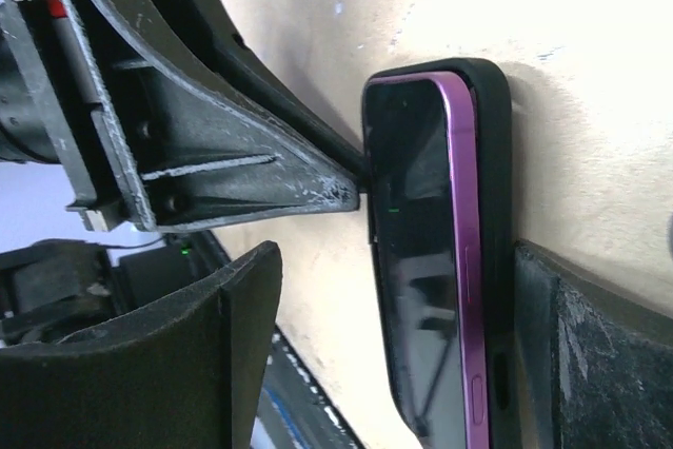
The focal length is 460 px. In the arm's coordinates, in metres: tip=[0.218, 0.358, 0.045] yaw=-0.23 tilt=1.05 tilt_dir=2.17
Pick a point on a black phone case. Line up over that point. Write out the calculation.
Black phone case: pixel (483, 77)
Spot straight below the gripper: (407, 246)
Error right in the image ~ 0.022 m
Error up in the image ~ 0.054 m
Image right, in the arm's axes = (cos(yaw), sin(yaw)) = (cos(-0.23), sin(-0.23)) = (0.974, -0.228)
Image up, in the arm's axes = (-sin(yaw), cos(yaw)) = (0.228, 0.974)
Move = error right * image right + error up * image up = 0.022 * (0.974, -0.228) + 0.054 * (0.228, 0.974) = (0.034, 0.048) m
Target = tip + move = (0.218, 0.358) + (0.034, 0.048) = (0.252, 0.406) m
Length of the move = sqrt(0.034**2 + 0.048**2) = 0.059 m
Lined up before the move (within 0.02 m)? 0.059 >= 0.02, so no
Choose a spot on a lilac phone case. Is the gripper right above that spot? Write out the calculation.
Lilac phone case: pixel (453, 88)
Spot straight below the gripper: (407, 246)
Error right in the image ~ 0.020 m
Error up in the image ~ 0.052 m
Image right, in the arm's axes = (cos(yaw), sin(yaw)) = (cos(-0.23), sin(-0.23)) = (0.974, -0.228)
Image up, in the arm's axes = (-sin(yaw), cos(yaw)) = (0.228, 0.974)
Move = error right * image right + error up * image up = 0.020 * (0.974, -0.228) + 0.052 * (0.228, 0.974) = (0.031, 0.046) m
Target = tip + move = (0.218, 0.358) + (0.031, 0.046) = (0.249, 0.404) m
Length of the move = sqrt(0.031**2 + 0.046**2) = 0.055 m
Lined up (within 0.02 m)? 0.055 >= 0.02, so no
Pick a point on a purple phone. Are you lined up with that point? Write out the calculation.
Purple phone: pixel (418, 114)
Spot straight below the gripper: (407, 246)
Error right in the image ~ 0.007 m
Error up in the image ~ 0.044 m
Image right, in the arm's axes = (cos(yaw), sin(yaw)) = (cos(-0.23), sin(-0.23)) = (0.974, -0.228)
Image up, in the arm's axes = (-sin(yaw), cos(yaw)) = (0.228, 0.974)
Move = error right * image right + error up * image up = 0.007 * (0.974, -0.228) + 0.044 * (0.228, 0.974) = (0.017, 0.041) m
Target = tip + move = (0.218, 0.358) + (0.017, 0.041) = (0.235, 0.399) m
Length of the move = sqrt(0.017**2 + 0.041**2) = 0.044 m
Lined up (within 0.02 m)? 0.044 >= 0.02, so no
